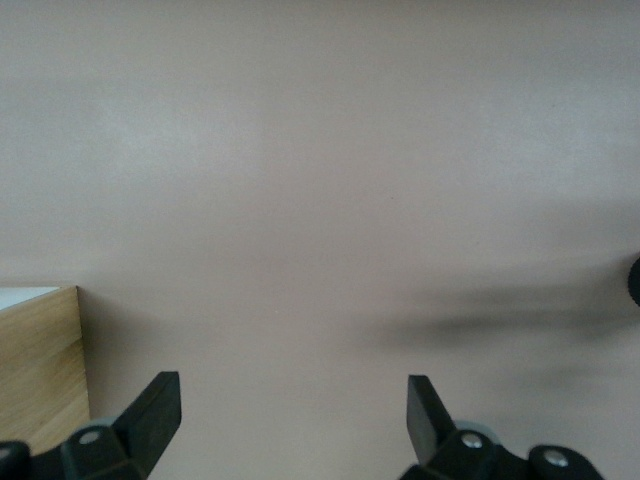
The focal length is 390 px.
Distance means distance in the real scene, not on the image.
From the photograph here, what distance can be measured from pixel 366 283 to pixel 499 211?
0.198 meters

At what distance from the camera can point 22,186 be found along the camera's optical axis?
512 mm

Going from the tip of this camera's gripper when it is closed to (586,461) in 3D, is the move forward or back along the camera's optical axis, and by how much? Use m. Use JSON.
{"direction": "back", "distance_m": 0.067}

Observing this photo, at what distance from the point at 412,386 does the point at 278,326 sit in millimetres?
386

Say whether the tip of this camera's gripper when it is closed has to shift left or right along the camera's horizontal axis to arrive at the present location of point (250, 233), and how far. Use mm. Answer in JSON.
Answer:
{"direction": "left", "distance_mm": 85}

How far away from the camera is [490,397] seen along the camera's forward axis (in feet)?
1.777

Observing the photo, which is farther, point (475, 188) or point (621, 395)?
point (621, 395)

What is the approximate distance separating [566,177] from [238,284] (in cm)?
45.4

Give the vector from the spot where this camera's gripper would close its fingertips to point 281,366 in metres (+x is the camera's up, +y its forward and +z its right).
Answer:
(-0.115, 0.377, -0.047)

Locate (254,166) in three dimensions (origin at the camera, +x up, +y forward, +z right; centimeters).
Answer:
(9.8, 50.3, -8.8)

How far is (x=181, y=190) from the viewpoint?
50.9 cm

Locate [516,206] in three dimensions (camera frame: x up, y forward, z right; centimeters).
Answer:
(4.6, 50.4, 25.4)

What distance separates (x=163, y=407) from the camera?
0.135m

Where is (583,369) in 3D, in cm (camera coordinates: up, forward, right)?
(-17.8, 53.3, 36.3)

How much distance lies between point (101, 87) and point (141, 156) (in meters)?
0.099

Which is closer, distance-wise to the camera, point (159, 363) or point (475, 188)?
point (475, 188)

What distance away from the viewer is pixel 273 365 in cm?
54.1

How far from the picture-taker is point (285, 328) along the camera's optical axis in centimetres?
53.3

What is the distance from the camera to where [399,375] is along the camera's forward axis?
0.539 m

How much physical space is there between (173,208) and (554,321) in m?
0.537

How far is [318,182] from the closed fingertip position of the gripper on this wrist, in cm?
36.8

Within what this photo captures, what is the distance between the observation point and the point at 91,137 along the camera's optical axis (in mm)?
502

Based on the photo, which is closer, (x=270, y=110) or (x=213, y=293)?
(x=270, y=110)

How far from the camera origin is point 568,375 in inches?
21.06

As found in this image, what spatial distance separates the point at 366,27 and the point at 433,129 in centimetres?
15.1
